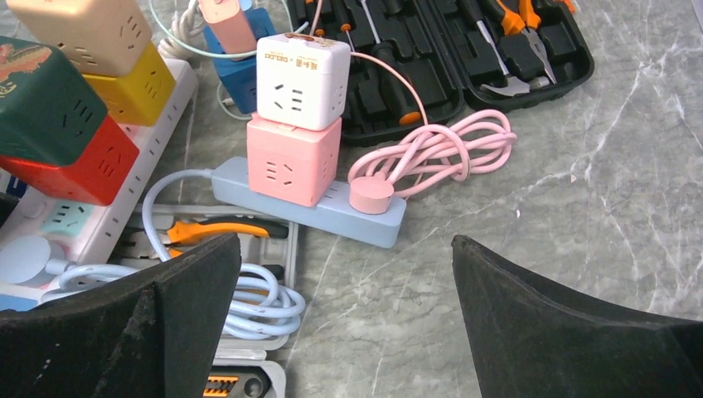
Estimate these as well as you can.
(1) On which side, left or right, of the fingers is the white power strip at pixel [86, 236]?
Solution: left
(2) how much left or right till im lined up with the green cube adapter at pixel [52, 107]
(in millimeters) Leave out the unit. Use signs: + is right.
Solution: -183
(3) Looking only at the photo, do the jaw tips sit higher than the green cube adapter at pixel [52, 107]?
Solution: nope
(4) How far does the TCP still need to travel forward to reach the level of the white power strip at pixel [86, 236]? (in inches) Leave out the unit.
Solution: 3.0
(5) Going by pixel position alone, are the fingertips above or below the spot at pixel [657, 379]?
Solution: above
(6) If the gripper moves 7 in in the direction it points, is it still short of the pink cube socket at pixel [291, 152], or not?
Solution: nope
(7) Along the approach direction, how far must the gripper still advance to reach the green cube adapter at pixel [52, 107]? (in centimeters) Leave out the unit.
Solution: 10.1
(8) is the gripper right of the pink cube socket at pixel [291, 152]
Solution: yep
